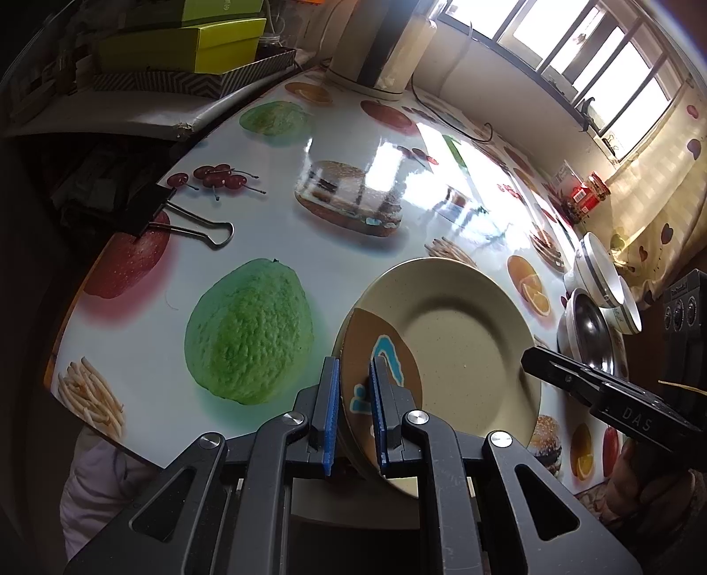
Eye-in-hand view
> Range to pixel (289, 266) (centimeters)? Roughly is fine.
It's roughly 18 centimeters from the lens.
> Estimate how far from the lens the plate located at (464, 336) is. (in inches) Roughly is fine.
I'd estimate 6 inches.
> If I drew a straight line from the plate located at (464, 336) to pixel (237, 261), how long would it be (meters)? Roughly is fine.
My estimate is 0.15 meters.
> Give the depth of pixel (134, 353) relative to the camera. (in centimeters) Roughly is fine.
Depth: 12 centimeters.
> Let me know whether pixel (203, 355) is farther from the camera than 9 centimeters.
yes
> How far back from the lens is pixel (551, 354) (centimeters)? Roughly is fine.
It's about 14 centimeters away.
